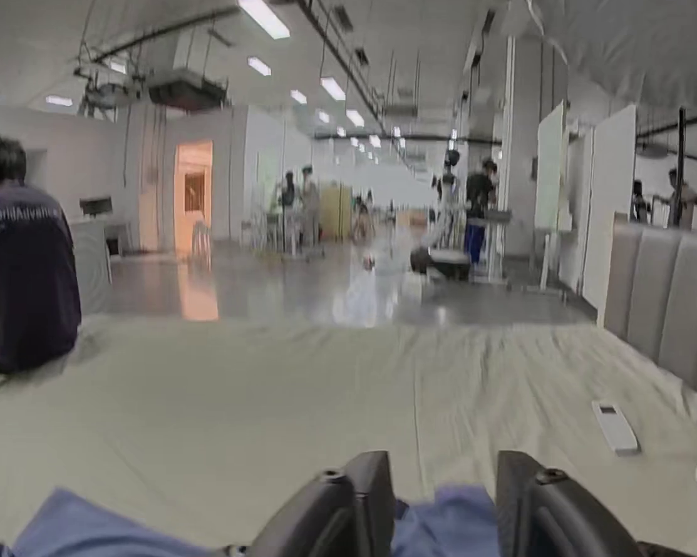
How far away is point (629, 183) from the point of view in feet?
6.451

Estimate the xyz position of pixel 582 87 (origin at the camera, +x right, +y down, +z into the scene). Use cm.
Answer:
(397.4, -367.1, 491.3)

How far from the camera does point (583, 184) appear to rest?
299.9 centimetres

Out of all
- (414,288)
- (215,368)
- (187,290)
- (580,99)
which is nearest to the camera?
(215,368)

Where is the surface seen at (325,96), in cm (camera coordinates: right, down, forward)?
(-69.0, -401.7, 737.1)

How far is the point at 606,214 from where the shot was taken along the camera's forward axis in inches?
95.57

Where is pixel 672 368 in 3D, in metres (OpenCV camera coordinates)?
(0.724, 0.202, 0.550)

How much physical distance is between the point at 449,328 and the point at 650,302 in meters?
0.572

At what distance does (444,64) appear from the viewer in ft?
21.989

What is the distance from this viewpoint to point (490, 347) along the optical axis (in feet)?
2.774

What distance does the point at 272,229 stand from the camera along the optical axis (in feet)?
21.664

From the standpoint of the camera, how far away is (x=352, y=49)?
6.911 metres

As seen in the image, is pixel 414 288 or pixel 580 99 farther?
pixel 580 99

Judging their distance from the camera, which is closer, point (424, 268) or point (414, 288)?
point (414, 288)

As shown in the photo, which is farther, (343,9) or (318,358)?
(343,9)

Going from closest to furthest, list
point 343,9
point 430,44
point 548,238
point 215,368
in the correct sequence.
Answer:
1. point 215,368
2. point 548,238
3. point 343,9
4. point 430,44

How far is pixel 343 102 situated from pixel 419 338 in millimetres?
7603

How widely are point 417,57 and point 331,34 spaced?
1.978m

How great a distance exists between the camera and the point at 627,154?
6.469 ft

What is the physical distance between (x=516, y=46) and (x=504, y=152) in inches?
80.61

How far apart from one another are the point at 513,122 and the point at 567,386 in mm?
5763

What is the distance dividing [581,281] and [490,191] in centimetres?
187.8

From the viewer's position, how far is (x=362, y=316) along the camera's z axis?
113.82 inches
